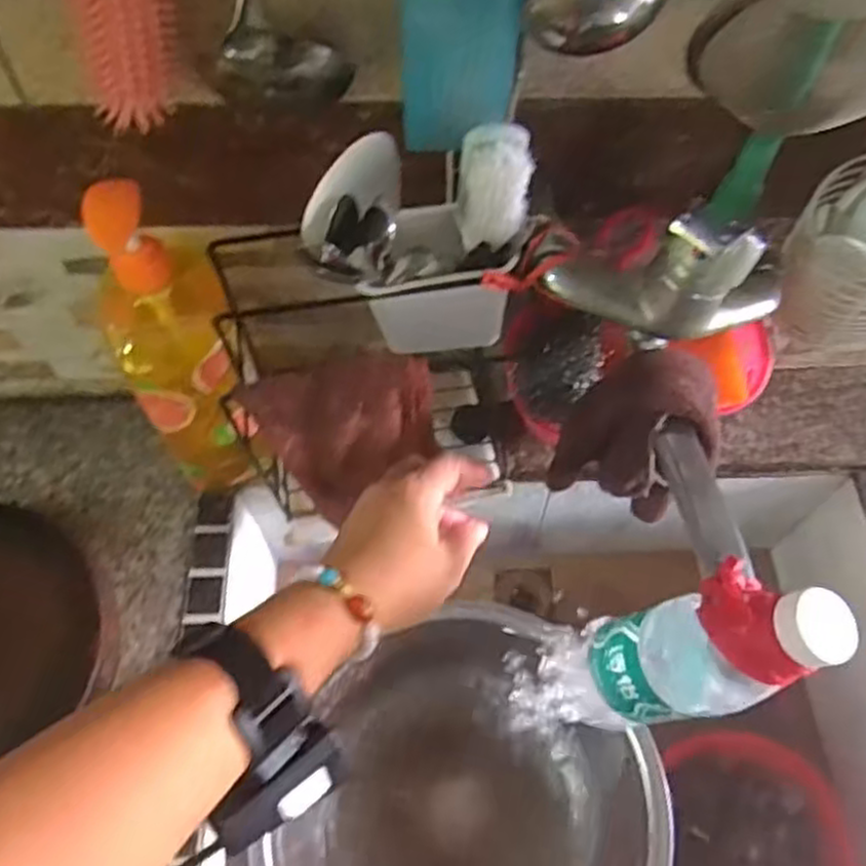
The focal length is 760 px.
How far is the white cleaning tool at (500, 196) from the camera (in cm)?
44.5
